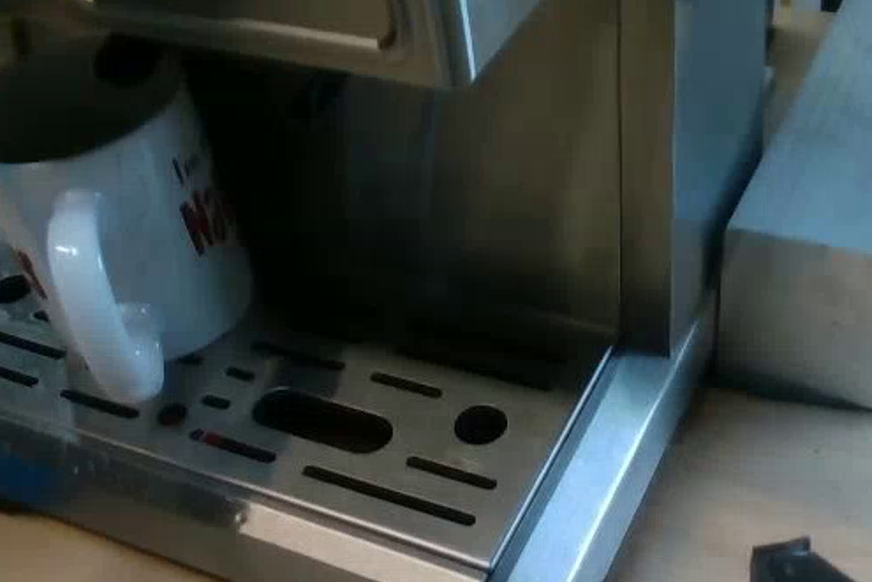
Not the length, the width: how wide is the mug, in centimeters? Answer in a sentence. It's about 7.5 centimeters across.
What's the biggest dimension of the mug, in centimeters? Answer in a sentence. It's about 11.9 centimeters long.
